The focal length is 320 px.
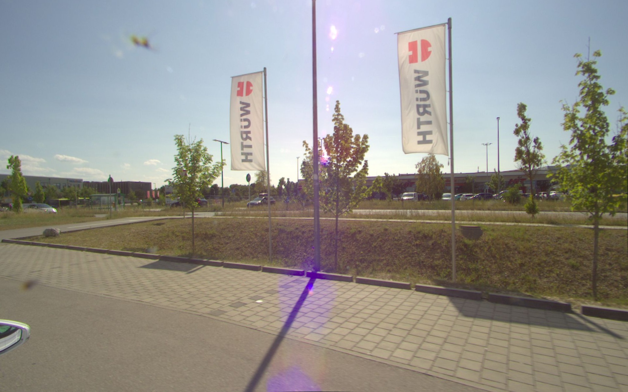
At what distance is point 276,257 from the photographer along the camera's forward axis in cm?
1405

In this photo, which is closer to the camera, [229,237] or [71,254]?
[71,254]

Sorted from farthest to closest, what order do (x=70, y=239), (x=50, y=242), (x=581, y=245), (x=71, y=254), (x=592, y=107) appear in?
(x=70, y=239)
(x=50, y=242)
(x=581, y=245)
(x=71, y=254)
(x=592, y=107)

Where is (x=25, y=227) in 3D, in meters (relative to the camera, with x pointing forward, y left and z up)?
(16.88, 15.17, -1.30)

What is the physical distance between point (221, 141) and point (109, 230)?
798 inches

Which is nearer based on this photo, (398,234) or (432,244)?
(432,244)

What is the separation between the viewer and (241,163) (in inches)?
520

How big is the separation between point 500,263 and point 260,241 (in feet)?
31.9

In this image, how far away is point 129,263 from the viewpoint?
806 cm

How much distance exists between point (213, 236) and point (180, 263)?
8.57 meters

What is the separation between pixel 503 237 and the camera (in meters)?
11.1

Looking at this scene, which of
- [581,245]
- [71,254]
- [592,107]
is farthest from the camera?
[581,245]

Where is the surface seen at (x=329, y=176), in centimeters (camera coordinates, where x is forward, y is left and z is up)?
(978, -46, 75)

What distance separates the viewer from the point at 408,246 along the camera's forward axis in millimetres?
11982

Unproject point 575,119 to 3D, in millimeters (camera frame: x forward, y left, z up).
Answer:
(7715, -6272, 1910)

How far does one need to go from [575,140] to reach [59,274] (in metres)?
12.3

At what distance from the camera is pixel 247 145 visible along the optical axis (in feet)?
43.5

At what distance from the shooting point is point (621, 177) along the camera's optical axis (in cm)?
718

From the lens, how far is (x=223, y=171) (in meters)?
14.3

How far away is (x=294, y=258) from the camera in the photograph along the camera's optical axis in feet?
44.8

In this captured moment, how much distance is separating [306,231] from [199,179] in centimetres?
540

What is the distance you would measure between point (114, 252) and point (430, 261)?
10028 mm

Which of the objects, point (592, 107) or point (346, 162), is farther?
point (346, 162)
